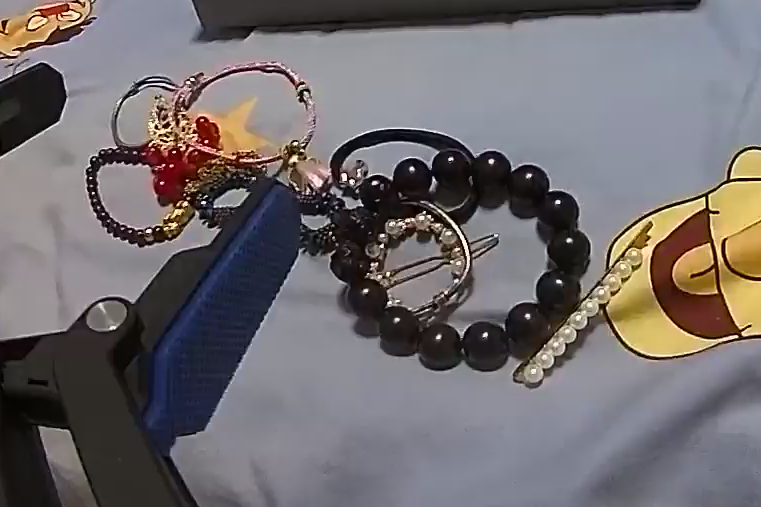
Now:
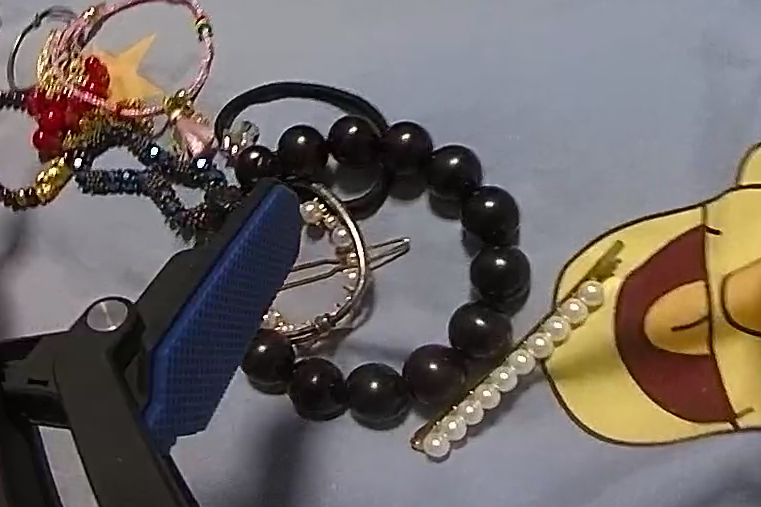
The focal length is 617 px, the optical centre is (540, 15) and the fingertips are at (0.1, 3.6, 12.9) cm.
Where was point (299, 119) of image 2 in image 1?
[406, 155]
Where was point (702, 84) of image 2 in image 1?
[697, 114]
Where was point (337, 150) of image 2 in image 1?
[439, 175]
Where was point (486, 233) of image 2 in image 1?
[556, 223]
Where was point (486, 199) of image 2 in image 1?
[554, 200]
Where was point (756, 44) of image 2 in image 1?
[737, 83]
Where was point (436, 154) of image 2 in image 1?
[514, 172]
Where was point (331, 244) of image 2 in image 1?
[438, 243]
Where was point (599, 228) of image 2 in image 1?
[635, 216]
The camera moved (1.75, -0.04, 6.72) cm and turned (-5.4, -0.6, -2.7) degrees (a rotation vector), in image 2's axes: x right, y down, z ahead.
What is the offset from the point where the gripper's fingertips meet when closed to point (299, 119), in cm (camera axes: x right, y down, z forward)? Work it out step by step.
Match in image 1: (406, 155)
Lens distortion: too large to triangulate
Estimated depth ≈ 17.5 cm
Right of the camera ≈ -7.3 cm
Down from the camera ≈ 3.2 cm
Offset = (right, down, depth) − fingertips = (-7.3, 3.2, 17.5) − (0.1, 3.6, 12.9) = (-7.4, -0.4, 4.6) cm
Between the fingers? no
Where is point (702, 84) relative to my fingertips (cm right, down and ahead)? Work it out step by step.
Match in image 1: (697, 114)
Lens distortion: too large to triangulate
Estimated depth ≈ 17.2 cm
Right of the camera ≈ 4.7 cm
Down from the camera ≈ 2.0 cm
Offset = (right, down, depth) − fingertips = (4.7, 2.0, 17.2) − (0.1, 3.6, 12.9) = (4.6, -1.6, 4.3) cm
Between the fingers? no
